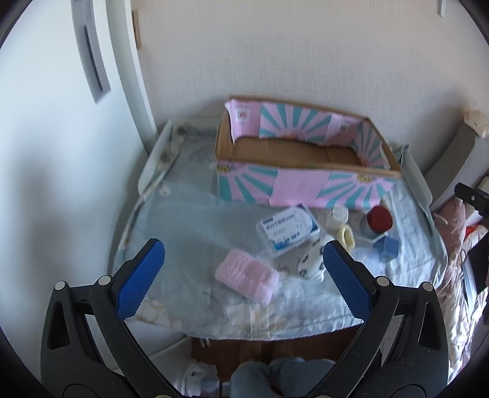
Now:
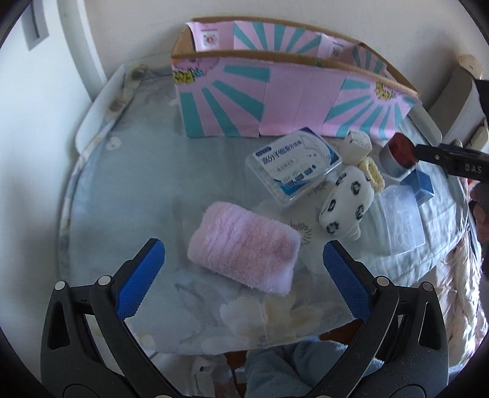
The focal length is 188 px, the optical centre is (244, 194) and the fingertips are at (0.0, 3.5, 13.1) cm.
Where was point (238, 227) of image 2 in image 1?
[245, 265]
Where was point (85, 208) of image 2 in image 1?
[142, 234]
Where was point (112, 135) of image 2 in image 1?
[163, 183]
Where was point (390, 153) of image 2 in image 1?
[367, 221]
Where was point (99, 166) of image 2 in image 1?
[153, 206]
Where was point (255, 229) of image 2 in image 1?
[254, 267]
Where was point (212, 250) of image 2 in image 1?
[229, 275]
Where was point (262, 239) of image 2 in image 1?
[257, 274]
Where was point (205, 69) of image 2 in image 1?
[237, 166]
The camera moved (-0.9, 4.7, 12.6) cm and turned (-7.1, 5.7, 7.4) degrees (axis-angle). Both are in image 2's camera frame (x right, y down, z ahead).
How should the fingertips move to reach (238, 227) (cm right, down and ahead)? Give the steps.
Same point in image 1: (245, 265)
Lens distortion: too large to triangulate
Depth: about 16.7 cm
Right of the camera = (x - centre x) * depth / focal length = (238 - 244) * 16.7 / 188 = -0.5 cm
Down from the camera = (y - centre y) * depth / focal length = (227 - 194) * 16.7 / 188 = 2.9 cm
Offset = (right, down, depth) - fingertips = (-0.5, 2.9, 16.7) - (0.0, 3.5, 13.1) = (-0.5, -0.6, 3.6) cm
Is that point where the fingertips would close? no
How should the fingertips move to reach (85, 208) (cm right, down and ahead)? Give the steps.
Same point in image 1: (142, 234)
Lens distortion: too large to triangulate
Depth: about 17.8 cm
Right of the camera: about -20.6 cm
Down from the camera: about 1.8 cm
Offset = (right, down, depth) - fingertips = (-20.6, 1.8, 17.8) - (0.0, 3.5, 13.1) = (-20.6, -1.7, 4.7) cm
Is that point where the fingertips would close? no
